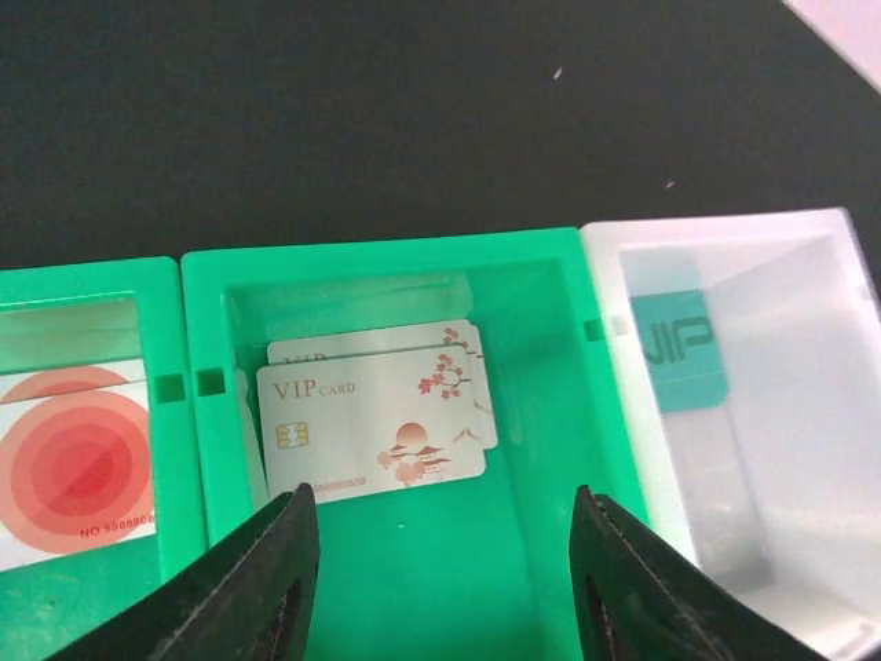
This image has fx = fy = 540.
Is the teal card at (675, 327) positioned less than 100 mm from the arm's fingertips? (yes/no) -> No.
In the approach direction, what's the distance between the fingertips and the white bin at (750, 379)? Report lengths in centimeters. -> 15.0 cm.
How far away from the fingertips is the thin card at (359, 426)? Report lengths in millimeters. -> 123 mm.
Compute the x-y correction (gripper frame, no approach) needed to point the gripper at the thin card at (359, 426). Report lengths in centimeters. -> 3.5 cm left, then 5.4 cm down.
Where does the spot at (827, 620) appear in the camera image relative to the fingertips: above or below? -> Below.
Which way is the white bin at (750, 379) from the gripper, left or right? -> Right.
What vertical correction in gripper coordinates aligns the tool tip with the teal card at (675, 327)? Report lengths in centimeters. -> 4.0 cm down.
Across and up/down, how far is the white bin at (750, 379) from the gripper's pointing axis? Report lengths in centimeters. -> 14.4 cm right, then 5.7 cm down.
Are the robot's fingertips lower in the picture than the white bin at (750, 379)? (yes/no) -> Yes.
